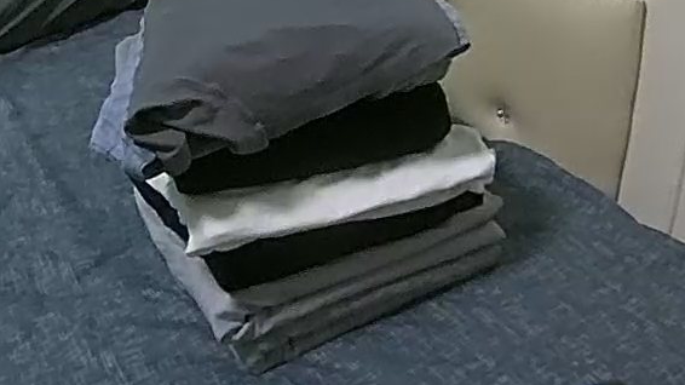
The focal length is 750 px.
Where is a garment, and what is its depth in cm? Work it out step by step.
Pixel: (458, 166)
Endpoints: (177, 214), (494, 164)
Size in the image = sqrt((494 - 177)^2 + (214 - 164)^2) = 321 px
Actual size ≈ 23.8 cm
Depth = focal length * actual size / size in the image = 750 * 23.8 / 321 = 55.6 cm
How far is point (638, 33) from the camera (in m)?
0.585
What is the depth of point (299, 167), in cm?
53.4
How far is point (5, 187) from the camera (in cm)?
87.6
